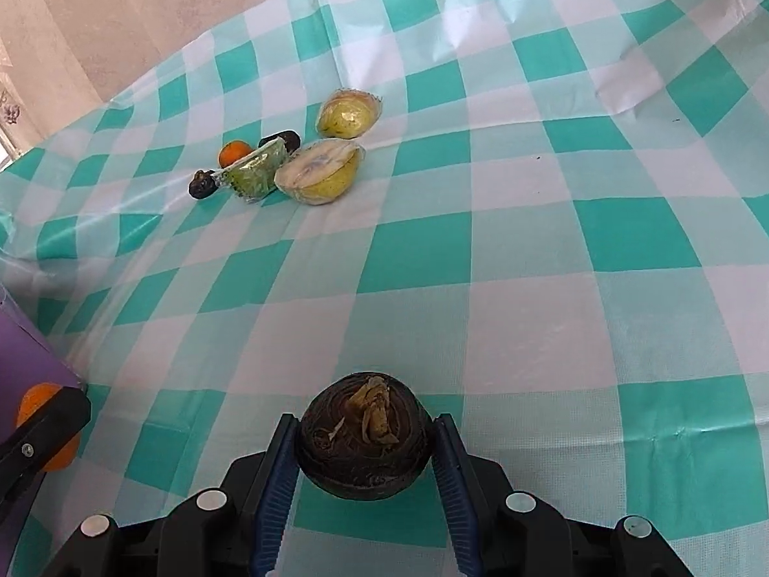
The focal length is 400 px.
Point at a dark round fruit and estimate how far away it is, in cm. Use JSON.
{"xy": [347, 466], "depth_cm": 10.4}
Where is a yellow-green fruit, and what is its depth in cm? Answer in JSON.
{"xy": [318, 172], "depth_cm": 24.9}
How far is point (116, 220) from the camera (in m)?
0.392
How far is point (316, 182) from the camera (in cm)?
24.2
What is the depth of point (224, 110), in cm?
42.3
